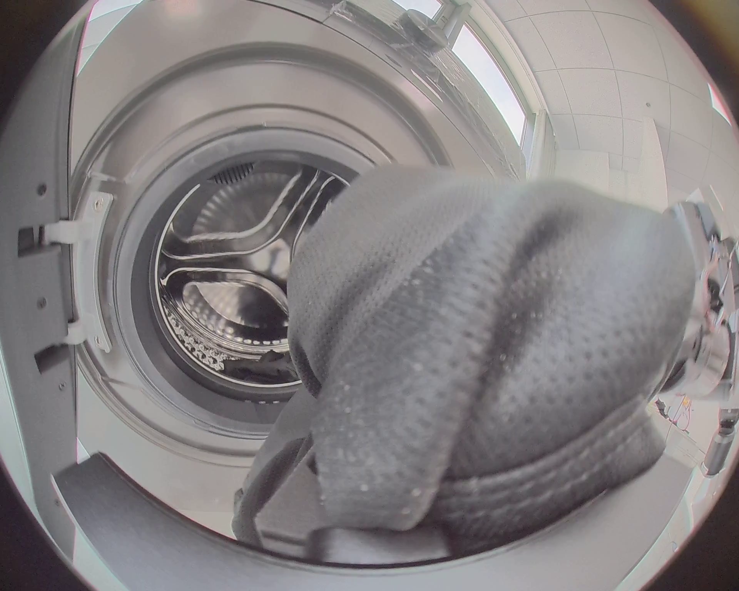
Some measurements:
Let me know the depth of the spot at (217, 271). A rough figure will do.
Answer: 35 centimeters
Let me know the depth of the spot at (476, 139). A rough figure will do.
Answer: 18 centimeters
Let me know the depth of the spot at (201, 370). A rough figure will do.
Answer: 19 centimeters
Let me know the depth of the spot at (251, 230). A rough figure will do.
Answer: 35 centimeters
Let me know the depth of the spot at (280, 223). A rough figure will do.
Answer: 37 centimeters
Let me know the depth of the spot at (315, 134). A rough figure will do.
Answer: 12 centimeters
